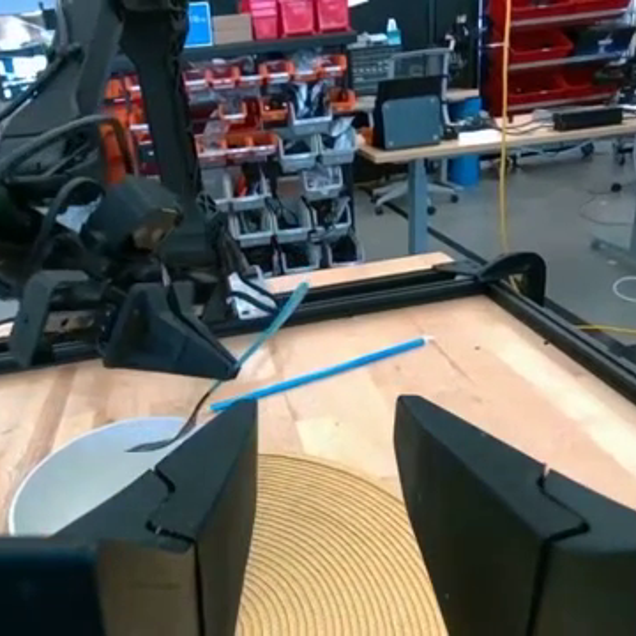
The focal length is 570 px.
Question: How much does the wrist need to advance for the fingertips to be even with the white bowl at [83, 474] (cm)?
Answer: 26.4 centimetres

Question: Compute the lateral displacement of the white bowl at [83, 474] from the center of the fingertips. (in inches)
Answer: left 6.0 inches

